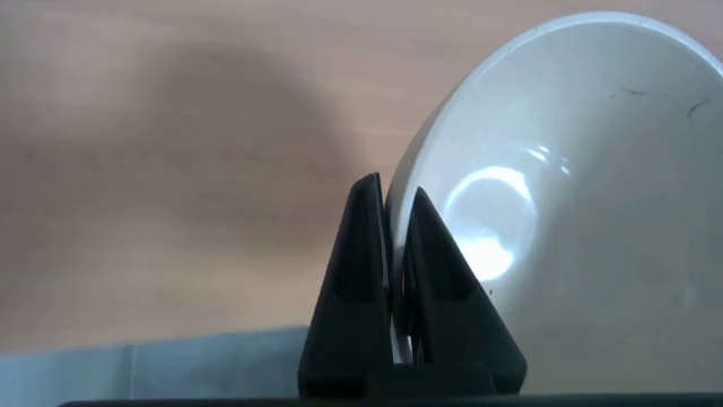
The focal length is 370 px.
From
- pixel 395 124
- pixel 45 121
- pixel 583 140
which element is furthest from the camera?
pixel 395 124

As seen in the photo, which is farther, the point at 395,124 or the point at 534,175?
the point at 395,124

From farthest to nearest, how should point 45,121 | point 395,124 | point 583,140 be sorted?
point 395,124 > point 45,121 > point 583,140

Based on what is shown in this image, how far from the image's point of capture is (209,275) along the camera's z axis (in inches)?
8.32

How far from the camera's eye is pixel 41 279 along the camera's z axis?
18.4 cm

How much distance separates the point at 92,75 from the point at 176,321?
167 millimetres

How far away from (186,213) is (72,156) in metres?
0.07

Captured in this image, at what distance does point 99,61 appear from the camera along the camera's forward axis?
0.780 feet

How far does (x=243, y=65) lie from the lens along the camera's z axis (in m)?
0.27

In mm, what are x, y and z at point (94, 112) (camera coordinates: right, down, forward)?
(-163, -58, 224)

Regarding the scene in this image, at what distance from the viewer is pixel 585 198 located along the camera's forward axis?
17.1cm

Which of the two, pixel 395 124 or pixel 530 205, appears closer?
pixel 530 205

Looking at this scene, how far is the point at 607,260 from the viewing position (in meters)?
0.17

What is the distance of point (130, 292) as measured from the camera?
0.20 meters

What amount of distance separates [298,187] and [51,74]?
16.5 cm

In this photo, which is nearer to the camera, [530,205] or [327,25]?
[530,205]

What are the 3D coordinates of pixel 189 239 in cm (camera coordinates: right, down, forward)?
(-10.0, 1.8, 21.5)

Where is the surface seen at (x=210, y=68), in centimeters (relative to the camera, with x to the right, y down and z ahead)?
(-10.7, -10.0, 26.4)

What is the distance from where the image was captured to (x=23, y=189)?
0.644ft

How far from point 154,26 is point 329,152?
15.4 centimetres

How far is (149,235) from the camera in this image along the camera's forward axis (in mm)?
209

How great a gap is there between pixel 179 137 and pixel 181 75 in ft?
0.17

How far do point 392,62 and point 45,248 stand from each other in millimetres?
282
